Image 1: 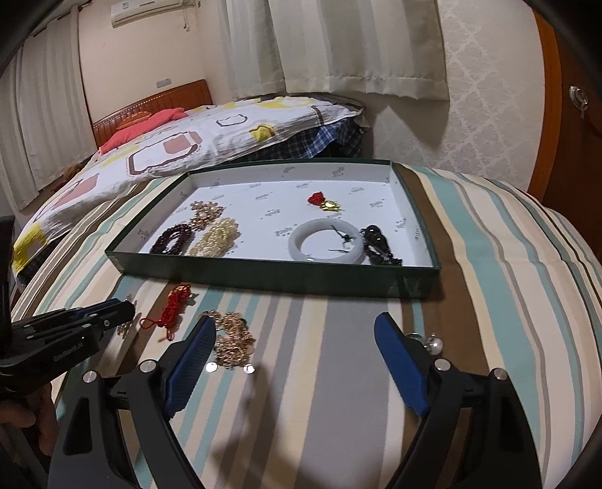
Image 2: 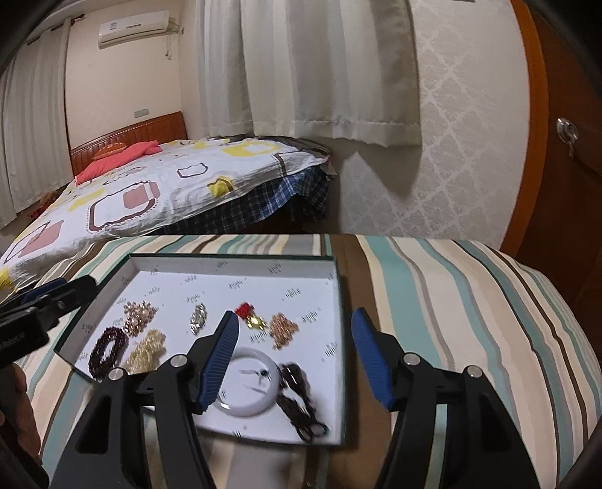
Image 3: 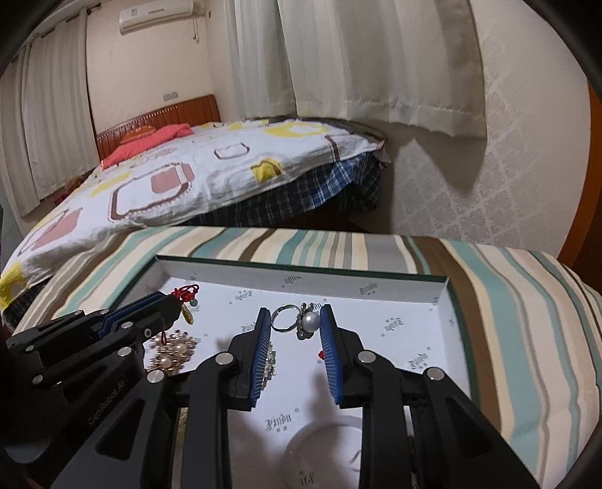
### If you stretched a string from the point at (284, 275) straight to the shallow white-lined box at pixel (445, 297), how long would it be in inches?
About 6.2in, straight-line.

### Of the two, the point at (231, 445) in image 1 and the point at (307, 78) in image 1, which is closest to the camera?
It looks like the point at (231, 445) in image 1 is nearer.

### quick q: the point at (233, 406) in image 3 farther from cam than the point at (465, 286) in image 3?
No

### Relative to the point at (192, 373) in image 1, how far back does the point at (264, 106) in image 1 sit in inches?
The point at (264, 106) in image 1 sits 30.1in further back.

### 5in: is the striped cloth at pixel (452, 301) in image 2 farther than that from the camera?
Yes

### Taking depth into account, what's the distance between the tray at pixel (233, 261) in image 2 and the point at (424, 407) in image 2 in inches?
Close to 10.9in.

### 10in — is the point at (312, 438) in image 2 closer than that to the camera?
Yes

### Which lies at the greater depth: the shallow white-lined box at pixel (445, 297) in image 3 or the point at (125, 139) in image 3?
The point at (125, 139) in image 3 is further away.

